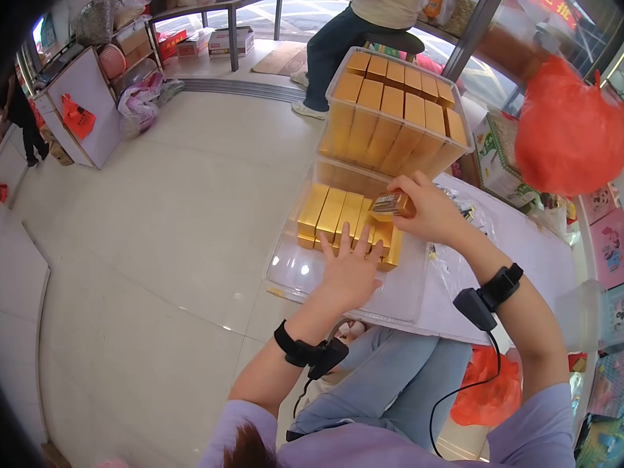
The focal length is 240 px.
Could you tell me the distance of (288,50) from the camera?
69.33 inches

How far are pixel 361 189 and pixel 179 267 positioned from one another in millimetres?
836

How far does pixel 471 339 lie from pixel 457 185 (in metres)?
0.439

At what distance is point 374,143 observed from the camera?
376mm

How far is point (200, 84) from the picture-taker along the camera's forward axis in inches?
56.59

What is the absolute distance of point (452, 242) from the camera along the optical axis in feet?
0.912

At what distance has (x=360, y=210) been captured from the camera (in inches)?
17.84

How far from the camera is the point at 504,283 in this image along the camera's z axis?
0.221 meters

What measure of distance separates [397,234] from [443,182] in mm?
271

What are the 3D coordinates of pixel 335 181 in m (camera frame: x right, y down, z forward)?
(0.050, -0.115, 0.515)

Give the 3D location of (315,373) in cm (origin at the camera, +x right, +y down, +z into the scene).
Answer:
(0.1, 20.5, 31.1)

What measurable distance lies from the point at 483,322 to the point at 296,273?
36.8 cm

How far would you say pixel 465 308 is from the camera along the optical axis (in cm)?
25.8

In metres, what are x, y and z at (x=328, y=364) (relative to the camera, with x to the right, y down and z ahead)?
(0.020, 0.186, 0.305)

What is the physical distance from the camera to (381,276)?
1.659ft

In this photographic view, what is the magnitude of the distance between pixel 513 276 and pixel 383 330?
1.415ft

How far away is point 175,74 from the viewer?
5.907 feet

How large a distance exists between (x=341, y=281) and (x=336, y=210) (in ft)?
0.568

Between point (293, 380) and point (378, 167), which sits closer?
point (293, 380)
